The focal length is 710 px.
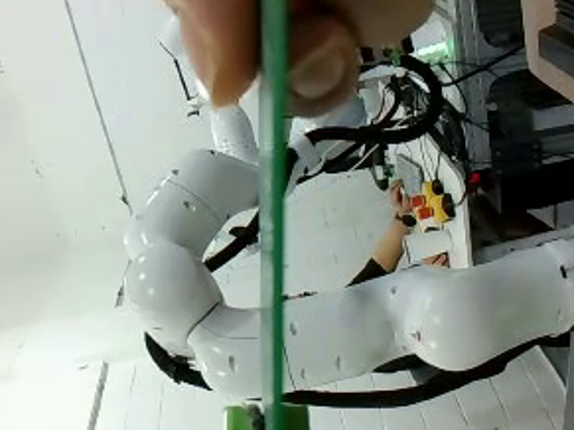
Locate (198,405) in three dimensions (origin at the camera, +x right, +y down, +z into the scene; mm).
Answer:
(-496, 1073, 3877)

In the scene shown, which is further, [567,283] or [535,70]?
[535,70]

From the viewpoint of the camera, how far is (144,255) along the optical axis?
2.831ft

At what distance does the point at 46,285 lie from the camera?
5317 millimetres

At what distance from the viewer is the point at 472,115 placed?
1.88 metres

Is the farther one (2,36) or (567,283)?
(2,36)

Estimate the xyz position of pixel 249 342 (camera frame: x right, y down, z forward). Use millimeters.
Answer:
(-43, 149, 819)

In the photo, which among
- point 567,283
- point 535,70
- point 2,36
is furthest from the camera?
point 2,36

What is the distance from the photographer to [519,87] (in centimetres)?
207.5

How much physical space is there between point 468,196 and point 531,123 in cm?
36.0

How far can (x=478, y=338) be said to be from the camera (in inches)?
30.76

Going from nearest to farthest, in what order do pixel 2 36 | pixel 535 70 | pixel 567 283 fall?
pixel 567 283 < pixel 535 70 < pixel 2 36

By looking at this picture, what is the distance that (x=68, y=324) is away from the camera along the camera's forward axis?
4.78m

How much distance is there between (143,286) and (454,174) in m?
1.34

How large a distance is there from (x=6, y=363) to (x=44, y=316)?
21.24 inches

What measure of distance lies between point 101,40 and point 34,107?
0.73m

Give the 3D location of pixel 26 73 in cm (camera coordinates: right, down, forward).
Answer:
(-193.8, -107.7, 500.2)

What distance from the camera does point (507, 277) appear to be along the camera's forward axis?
0.81 m

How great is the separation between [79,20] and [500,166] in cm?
379.8

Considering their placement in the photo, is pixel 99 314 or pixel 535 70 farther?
pixel 99 314

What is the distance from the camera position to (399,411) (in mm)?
3579

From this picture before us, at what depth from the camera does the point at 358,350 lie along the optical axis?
82.2 cm

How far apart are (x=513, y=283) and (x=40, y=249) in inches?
211.83
